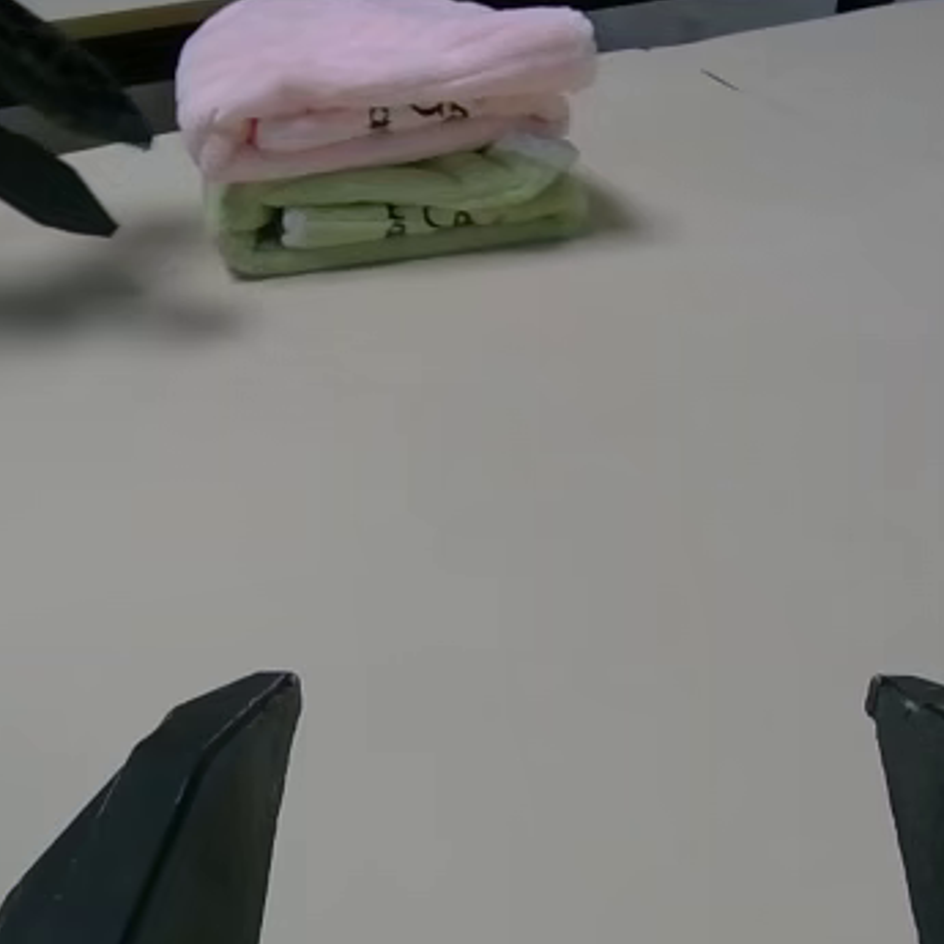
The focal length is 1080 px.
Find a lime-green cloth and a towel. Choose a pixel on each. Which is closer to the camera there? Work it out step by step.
Lime-green cloth: pixel (502, 195), depth ≈ 49.3 cm
Towel: pixel (332, 80), depth ≈ 44.6 cm
Comparison: 44.6 < 49.3
Closer to the camera: towel
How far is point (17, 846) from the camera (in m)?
0.25
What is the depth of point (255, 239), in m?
0.50
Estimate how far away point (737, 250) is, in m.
0.51
